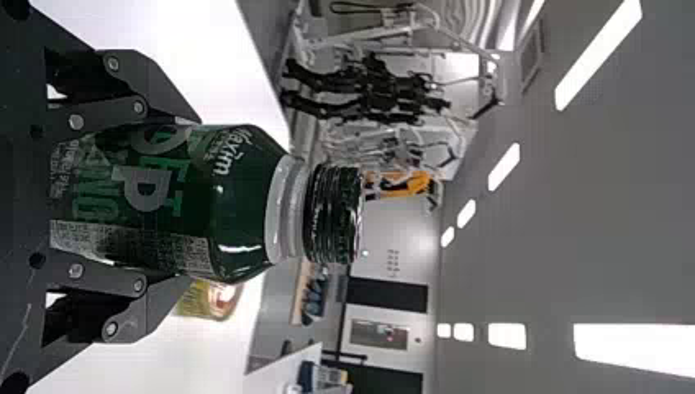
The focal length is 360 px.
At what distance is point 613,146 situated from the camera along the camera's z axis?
2951 mm

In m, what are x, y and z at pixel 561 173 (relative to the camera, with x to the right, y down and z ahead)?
(2.325, -0.246, 3.840)

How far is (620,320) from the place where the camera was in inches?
102.00

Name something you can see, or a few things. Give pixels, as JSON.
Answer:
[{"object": "dark bottle", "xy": [238, 192]}, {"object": "black cap", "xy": [333, 214]}]

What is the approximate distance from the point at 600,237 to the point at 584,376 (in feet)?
3.863

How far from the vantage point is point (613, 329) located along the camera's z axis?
2626mm

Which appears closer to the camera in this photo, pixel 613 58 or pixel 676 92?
pixel 676 92

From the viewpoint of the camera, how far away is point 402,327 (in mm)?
8261

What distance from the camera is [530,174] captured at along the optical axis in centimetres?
470.7

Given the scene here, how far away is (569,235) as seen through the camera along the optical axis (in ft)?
11.423

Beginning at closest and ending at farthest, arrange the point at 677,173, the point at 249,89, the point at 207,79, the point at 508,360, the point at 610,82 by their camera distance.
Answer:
the point at 207,79 → the point at 249,89 → the point at 677,173 → the point at 610,82 → the point at 508,360

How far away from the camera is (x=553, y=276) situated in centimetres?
370.6

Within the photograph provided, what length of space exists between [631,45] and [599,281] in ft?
6.458

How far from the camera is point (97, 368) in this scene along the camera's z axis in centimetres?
21.6

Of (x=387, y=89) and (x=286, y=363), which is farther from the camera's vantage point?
(x=387, y=89)

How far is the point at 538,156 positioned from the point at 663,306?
2.608 m

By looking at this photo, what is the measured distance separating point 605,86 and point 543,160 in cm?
127.9

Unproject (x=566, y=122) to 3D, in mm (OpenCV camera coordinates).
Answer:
(2390, -805, 3855)
